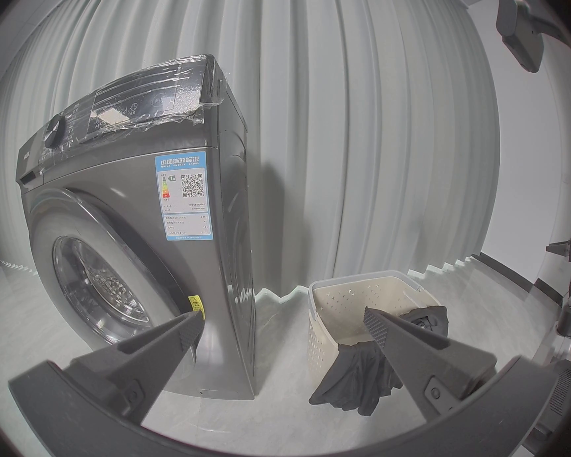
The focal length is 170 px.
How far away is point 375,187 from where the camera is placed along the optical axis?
2.574ft

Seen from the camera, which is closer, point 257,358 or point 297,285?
point 257,358

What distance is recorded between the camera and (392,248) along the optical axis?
3.030ft

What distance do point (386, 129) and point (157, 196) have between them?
39.42 inches

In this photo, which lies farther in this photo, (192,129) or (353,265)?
(353,265)

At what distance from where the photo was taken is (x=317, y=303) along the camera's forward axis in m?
0.547

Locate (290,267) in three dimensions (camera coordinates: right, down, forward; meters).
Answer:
(0.026, 0.200, 0.863)

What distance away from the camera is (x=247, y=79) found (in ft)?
1.803

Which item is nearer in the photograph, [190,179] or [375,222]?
[190,179]

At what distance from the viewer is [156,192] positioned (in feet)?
0.586

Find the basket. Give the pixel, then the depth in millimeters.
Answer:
(372, 296), 593 millimeters

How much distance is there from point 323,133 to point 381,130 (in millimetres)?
313

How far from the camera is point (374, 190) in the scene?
0.784 meters

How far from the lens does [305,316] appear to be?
2.635 feet

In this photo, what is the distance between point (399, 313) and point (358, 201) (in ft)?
1.765

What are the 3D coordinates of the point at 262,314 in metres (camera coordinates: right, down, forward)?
(-0.116, 0.437, 0.808)

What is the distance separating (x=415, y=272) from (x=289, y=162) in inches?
47.43

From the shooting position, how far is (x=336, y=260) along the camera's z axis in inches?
37.99

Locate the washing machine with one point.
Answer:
[142,237]

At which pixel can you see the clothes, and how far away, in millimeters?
(359,375), 292 millimeters
